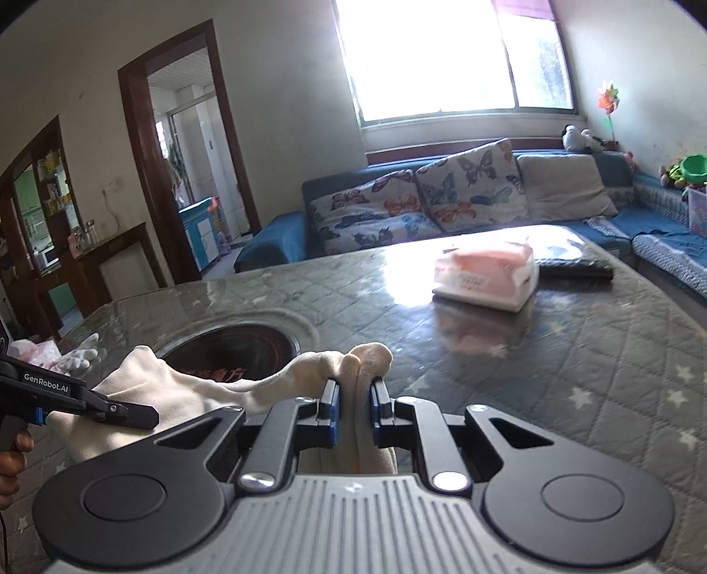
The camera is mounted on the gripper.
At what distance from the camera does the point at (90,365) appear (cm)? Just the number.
43.4
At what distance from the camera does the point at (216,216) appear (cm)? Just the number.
342.9
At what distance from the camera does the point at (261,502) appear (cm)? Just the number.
4.9
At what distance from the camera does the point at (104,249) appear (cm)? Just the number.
170.8
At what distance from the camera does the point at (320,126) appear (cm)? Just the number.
180.2
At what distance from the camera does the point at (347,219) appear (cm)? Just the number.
169.5
